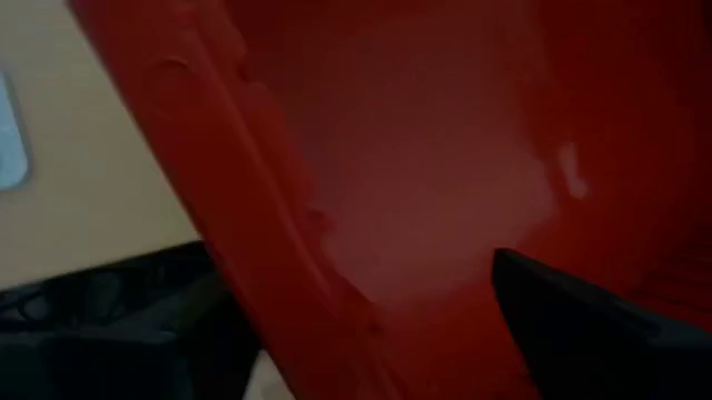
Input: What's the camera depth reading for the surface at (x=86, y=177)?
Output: approximately 9.9 inches
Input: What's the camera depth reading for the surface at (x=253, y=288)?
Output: approximately 2.8 inches
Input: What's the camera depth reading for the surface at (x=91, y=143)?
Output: approximately 9.9 inches
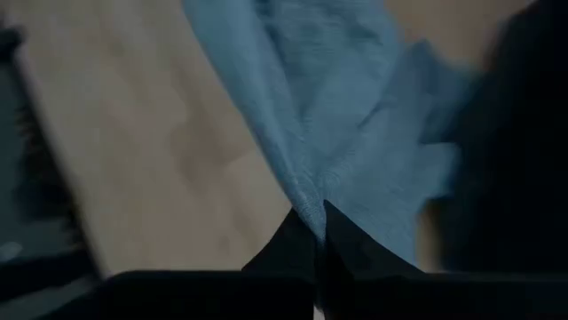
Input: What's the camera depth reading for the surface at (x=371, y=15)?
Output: approximately 13.9 inches
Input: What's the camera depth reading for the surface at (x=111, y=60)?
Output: approximately 15.9 inches
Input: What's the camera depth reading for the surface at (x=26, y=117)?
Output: approximately 16.1 inches
